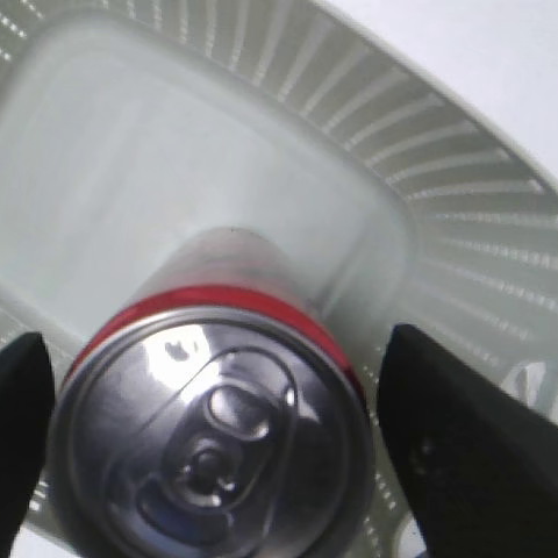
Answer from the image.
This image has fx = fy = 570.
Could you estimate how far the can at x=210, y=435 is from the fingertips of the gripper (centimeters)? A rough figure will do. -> 3
